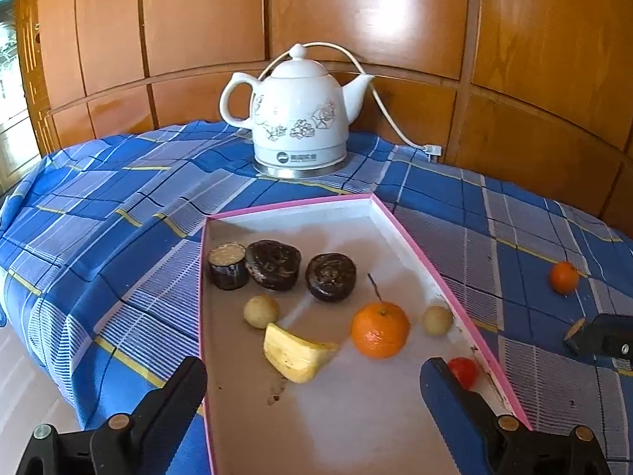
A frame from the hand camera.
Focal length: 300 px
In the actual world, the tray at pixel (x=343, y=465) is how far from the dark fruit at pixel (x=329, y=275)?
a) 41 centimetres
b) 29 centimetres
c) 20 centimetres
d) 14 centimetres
d)
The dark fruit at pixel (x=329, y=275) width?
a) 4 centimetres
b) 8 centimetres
a)
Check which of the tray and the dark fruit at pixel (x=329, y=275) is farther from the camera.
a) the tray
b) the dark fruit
b)
